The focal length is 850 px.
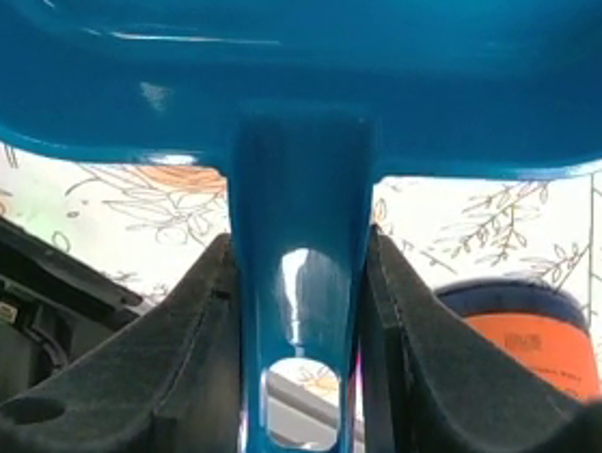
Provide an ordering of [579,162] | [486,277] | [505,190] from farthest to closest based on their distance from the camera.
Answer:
[486,277]
[505,190]
[579,162]

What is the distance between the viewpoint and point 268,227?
0.126 m

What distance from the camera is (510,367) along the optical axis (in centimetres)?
8.9

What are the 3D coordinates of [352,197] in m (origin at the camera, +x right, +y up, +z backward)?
(0.008, 0.004, -0.123)

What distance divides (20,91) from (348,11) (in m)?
0.050

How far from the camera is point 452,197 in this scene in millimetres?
210

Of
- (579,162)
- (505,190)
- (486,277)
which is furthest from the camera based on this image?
(486,277)

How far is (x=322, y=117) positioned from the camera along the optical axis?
119 mm

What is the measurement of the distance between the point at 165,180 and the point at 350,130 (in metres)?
0.098

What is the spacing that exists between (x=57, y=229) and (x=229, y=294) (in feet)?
0.412

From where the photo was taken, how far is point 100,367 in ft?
0.292

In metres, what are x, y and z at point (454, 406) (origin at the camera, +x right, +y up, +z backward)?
(0.014, -0.016, -0.077)

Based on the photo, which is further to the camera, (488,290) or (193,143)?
(488,290)

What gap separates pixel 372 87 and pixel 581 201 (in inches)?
3.96

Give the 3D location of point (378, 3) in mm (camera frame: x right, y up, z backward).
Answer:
(12, 34, -127)

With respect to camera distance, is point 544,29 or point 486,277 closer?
point 544,29

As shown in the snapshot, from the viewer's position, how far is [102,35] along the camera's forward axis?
132 millimetres

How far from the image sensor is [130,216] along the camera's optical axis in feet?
0.730

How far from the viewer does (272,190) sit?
124 mm

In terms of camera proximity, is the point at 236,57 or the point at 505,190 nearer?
the point at 236,57

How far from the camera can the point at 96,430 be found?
0.067 m

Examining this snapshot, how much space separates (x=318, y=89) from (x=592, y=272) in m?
0.138

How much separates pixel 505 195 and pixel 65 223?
11.4 cm
